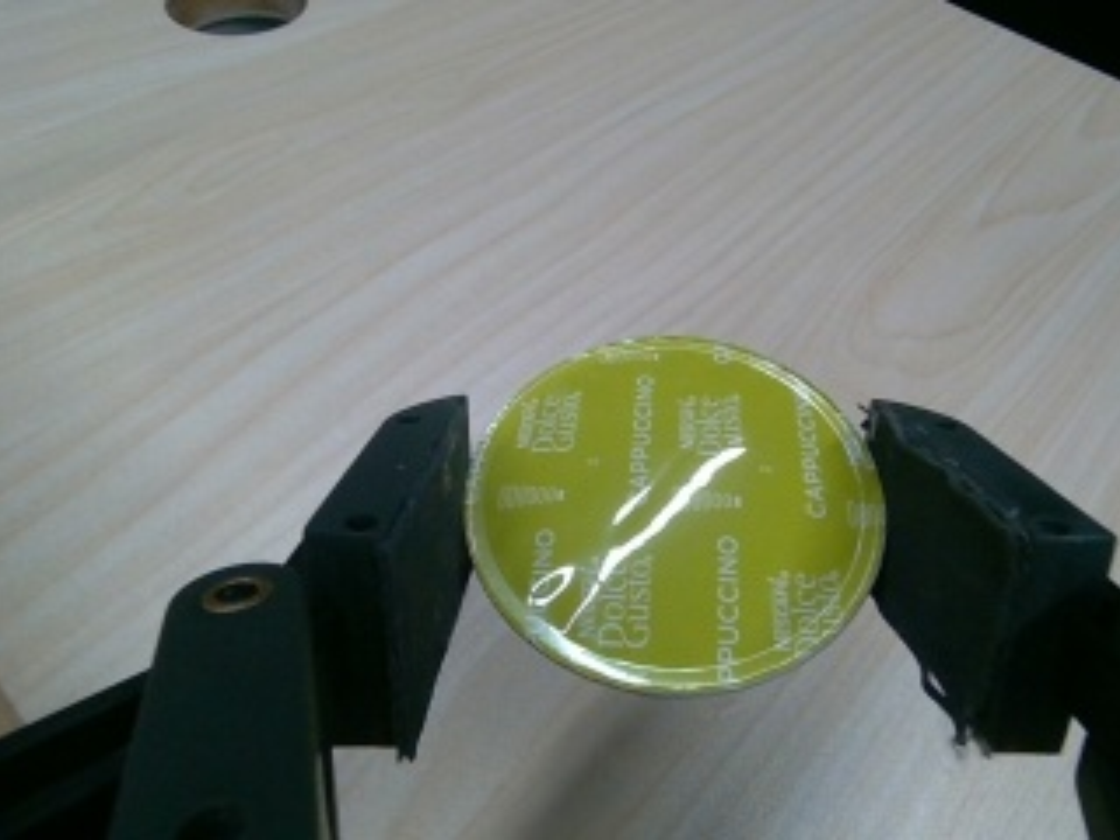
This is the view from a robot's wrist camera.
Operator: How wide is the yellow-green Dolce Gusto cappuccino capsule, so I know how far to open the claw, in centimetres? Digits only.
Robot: 4.5
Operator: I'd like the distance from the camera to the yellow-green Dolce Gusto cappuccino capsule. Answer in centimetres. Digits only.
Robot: 8.2
